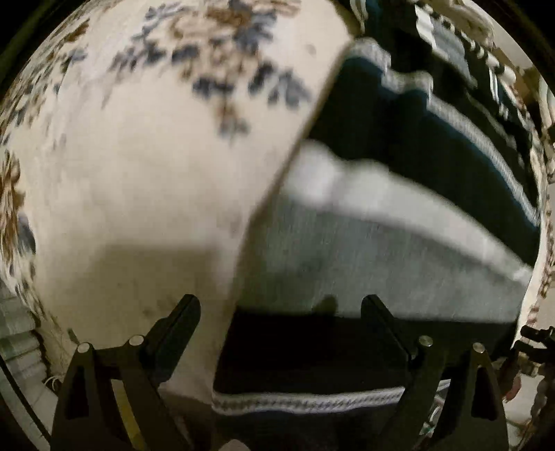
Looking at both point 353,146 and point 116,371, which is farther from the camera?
point 353,146

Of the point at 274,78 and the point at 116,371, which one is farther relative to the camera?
the point at 274,78

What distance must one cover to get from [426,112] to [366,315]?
16.7 centimetres

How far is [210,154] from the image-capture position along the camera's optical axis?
0.128 metres

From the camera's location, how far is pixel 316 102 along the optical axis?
13.1 cm

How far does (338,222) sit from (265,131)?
0.250 ft

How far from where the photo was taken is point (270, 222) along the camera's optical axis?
13.6cm

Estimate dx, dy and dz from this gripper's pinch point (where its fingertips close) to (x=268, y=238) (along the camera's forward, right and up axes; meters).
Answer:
(0.007, -0.006, 0.034)

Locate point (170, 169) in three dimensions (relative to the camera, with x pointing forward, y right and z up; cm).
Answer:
(12.5, -7.2, 4.5)

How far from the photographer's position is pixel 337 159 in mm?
131

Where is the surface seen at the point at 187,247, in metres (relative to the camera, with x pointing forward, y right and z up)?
(0.133, -0.060, -0.006)

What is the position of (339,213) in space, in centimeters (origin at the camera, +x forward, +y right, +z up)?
(13.5, 4.0, 1.6)

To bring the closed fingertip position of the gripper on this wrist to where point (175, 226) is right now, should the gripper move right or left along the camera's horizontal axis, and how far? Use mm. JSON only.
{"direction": "left", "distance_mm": 68}

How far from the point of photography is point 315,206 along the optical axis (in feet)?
0.442

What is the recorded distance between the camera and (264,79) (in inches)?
4.93

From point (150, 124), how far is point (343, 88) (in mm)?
142

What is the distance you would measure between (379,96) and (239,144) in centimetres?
11.5

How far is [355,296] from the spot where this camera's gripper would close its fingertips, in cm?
5.8

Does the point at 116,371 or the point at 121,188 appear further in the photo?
the point at 121,188

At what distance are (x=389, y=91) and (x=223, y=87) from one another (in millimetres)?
131

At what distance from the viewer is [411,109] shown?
12.5cm

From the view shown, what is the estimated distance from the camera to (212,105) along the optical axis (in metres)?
0.124

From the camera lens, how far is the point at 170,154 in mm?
124

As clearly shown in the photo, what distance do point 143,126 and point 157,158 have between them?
29mm
